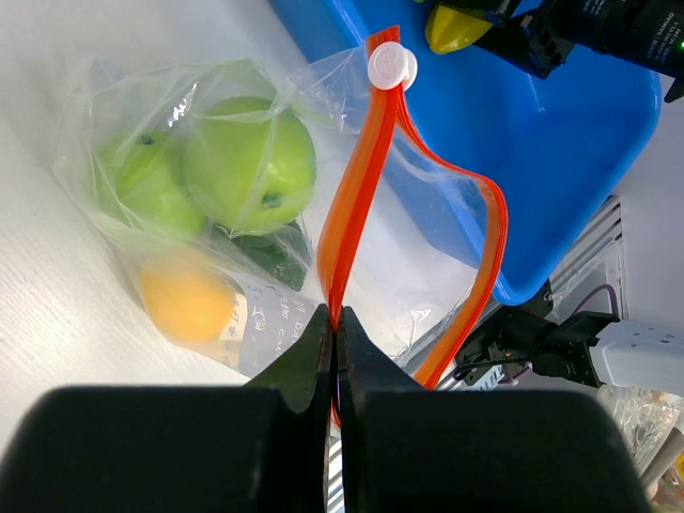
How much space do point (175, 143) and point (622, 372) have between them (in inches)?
19.17

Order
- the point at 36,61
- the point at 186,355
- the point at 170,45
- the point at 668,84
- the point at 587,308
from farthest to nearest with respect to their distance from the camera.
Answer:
1. the point at 587,308
2. the point at 668,84
3. the point at 186,355
4. the point at 170,45
5. the point at 36,61

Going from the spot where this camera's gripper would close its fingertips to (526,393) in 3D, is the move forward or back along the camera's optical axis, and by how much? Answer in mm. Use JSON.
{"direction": "back", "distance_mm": 116}

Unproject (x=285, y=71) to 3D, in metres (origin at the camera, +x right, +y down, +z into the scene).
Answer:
(-0.050, -0.163, 0.357)

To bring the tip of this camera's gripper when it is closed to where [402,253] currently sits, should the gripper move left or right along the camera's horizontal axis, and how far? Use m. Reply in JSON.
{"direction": "right", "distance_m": 0.069}

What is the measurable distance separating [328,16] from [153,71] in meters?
0.14

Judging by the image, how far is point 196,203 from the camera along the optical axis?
0.28 meters

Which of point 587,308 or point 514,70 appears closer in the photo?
point 514,70

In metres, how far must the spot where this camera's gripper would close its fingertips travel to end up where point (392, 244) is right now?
0.33

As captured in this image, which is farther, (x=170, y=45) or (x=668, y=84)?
(x=668, y=84)

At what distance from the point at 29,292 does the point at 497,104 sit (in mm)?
506

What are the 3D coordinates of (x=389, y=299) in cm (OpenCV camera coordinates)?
(5.3, 4.6, 48.3)

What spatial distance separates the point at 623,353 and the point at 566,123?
0.951 feet

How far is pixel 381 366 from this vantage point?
0.09m

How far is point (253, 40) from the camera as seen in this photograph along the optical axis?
343 millimetres

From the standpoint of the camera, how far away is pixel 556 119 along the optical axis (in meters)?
0.54

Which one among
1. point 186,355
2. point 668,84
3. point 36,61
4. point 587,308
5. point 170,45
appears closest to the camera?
point 36,61

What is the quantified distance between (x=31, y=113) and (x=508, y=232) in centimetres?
43.0

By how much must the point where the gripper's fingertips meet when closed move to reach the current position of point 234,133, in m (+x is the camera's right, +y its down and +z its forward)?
(-0.072, -0.105, 0.131)

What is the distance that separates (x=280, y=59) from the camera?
0.35 m

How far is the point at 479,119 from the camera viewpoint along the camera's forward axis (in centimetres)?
48.9

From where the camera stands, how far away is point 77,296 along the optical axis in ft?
1.04

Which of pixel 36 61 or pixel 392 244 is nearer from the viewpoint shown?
pixel 36 61

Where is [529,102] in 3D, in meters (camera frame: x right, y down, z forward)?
(0.237, -0.202, 0.527)

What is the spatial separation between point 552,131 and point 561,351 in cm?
27.6

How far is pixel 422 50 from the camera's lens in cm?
42.6

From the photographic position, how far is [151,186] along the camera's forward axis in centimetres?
27.3
